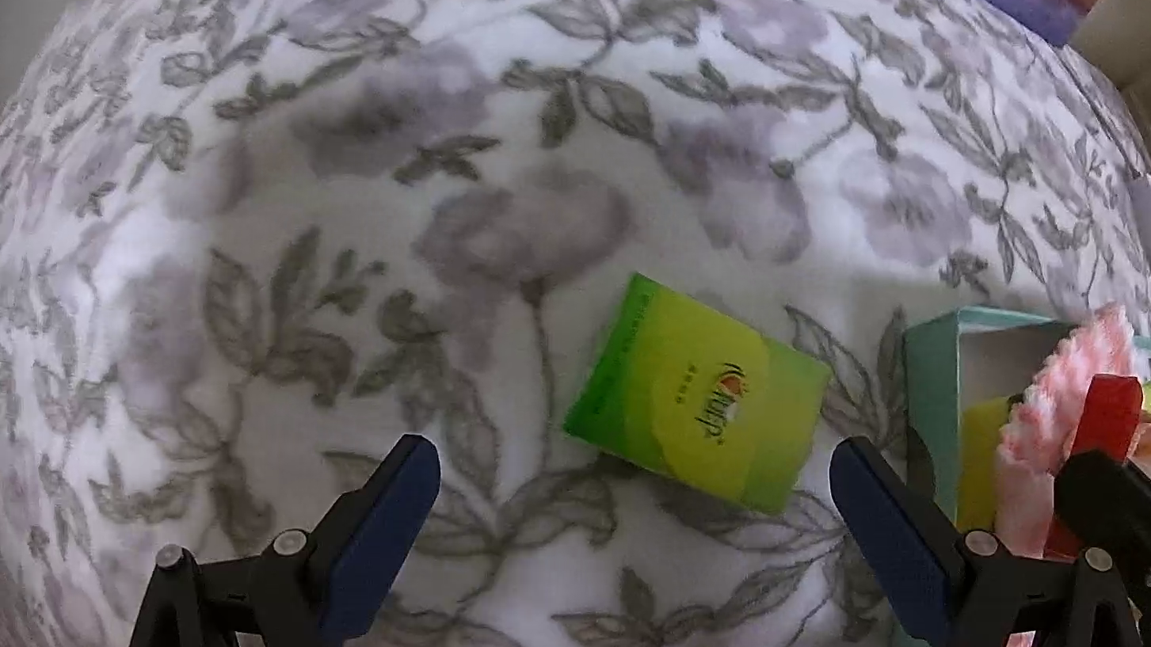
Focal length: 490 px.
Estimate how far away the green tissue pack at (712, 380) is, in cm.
13.0
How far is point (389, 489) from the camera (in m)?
0.085
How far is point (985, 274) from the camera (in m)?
0.180
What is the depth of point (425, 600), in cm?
11.5
